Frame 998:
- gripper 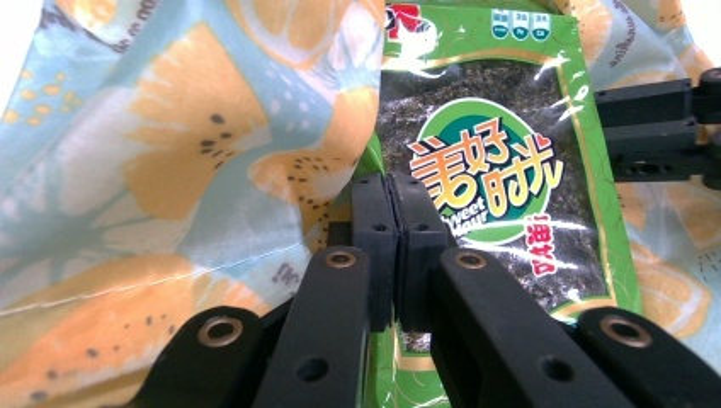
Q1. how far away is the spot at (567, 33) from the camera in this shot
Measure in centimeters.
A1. 14.6

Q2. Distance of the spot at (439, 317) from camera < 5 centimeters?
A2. No

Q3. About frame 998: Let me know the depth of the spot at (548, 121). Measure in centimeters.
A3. 13.3

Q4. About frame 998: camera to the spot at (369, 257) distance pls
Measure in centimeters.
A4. 8.0

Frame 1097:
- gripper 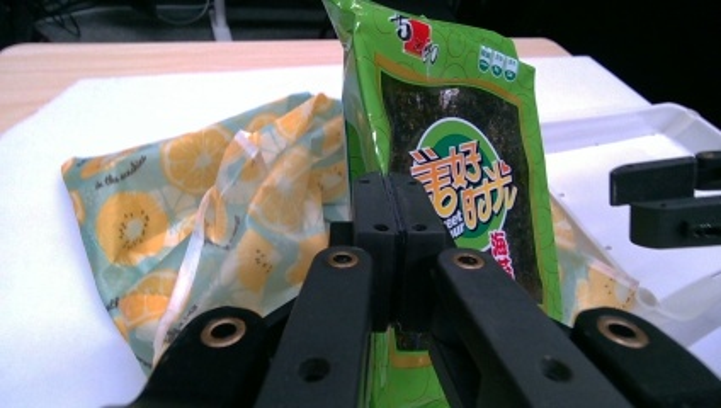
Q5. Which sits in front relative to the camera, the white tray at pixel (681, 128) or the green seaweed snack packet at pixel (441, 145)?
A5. green seaweed snack packet

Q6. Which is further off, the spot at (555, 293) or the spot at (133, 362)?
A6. spot at (133, 362)

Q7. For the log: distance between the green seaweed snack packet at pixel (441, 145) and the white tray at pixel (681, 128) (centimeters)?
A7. 50.8

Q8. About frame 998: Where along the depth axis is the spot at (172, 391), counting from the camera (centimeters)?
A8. 4.8

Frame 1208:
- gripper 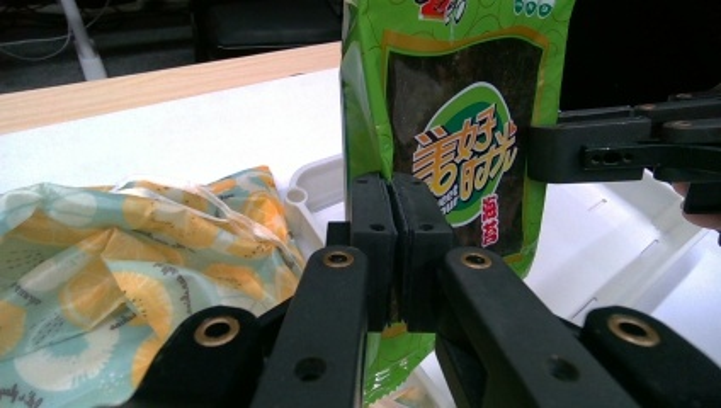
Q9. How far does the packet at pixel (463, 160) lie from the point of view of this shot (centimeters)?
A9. 12.6

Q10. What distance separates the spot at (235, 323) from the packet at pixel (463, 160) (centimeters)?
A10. 9.3

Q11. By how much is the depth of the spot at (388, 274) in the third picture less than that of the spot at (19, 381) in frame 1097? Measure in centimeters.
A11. 10.4

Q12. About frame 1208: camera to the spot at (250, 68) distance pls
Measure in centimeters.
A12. 45.2

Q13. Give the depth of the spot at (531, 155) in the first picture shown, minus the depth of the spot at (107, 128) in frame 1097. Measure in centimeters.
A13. -17.3

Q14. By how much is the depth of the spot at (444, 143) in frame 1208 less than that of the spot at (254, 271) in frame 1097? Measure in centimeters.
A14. 5.4

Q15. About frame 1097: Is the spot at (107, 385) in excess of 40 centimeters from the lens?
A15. No

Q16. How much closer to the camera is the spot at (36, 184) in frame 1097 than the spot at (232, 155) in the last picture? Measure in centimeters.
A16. 6.7

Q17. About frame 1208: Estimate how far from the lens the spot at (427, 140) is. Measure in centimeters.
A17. 11.3

